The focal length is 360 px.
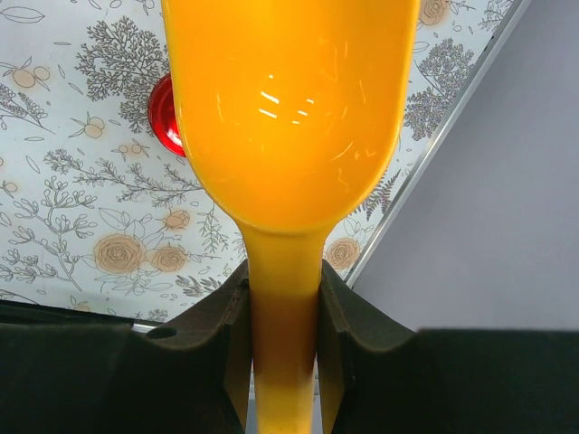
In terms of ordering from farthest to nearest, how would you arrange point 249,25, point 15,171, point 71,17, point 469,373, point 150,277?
point 150,277, point 15,171, point 71,17, point 249,25, point 469,373

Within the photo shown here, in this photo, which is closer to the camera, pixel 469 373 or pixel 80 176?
pixel 469 373

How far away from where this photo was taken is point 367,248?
391mm

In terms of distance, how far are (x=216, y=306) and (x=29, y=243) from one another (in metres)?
0.252

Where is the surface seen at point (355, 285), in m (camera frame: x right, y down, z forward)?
(0.081, 0.078, 0.434)

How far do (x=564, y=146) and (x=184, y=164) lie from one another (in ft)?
1.024

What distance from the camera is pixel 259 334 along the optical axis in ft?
0.384

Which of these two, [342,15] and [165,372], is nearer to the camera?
[165,372]

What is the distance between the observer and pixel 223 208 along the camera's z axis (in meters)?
0.102

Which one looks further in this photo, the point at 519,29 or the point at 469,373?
the point at 519,29

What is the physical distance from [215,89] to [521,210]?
1.017ft

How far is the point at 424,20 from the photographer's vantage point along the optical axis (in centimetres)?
29.3

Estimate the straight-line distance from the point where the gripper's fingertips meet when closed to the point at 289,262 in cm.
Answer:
4.5

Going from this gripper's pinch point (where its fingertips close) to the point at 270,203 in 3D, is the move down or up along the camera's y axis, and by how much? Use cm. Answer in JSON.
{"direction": "up", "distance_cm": 2.4}

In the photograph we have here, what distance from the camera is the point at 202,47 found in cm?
8.8

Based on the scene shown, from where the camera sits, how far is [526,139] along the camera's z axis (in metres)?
0.317

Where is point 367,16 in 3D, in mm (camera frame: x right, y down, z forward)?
(19, -49, 85)

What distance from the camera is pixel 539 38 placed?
33.0cm

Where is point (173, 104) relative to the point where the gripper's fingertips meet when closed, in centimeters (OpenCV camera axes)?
(-8.1, -10.1, 10.0)

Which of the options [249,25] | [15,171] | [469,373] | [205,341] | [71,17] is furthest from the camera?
[15,171]

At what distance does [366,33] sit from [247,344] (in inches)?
3.50

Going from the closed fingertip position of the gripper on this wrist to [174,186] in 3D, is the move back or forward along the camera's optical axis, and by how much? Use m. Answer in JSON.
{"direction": "forward", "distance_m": 0.138}

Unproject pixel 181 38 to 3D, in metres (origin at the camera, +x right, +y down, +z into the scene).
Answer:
(-0.027, -0.045, 0.088)

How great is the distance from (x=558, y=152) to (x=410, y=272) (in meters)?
0.175

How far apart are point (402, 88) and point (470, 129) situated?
320mm

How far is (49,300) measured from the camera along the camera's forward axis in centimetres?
29.5

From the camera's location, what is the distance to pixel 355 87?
0.297ft
